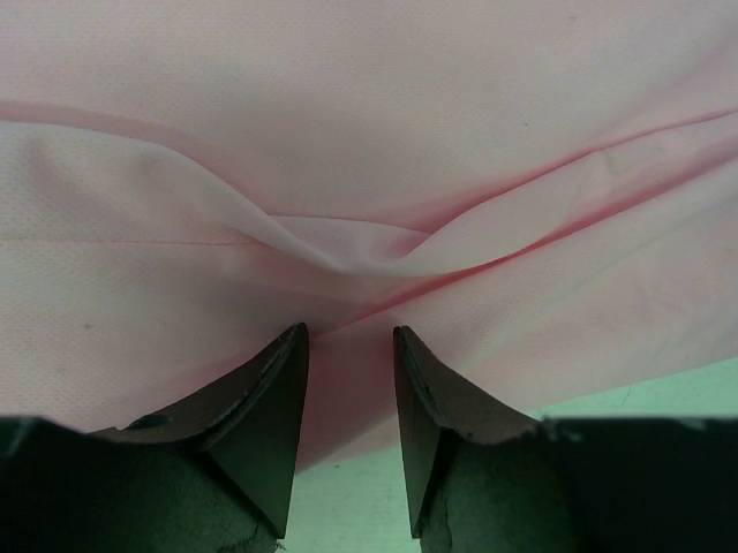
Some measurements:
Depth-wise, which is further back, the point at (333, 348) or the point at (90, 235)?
The point at (333, 348).

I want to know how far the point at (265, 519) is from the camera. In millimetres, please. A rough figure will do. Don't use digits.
Eighty-eight millimetres.

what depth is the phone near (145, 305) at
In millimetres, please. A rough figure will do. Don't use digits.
No phone in this image.

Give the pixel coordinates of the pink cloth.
(369, 150)

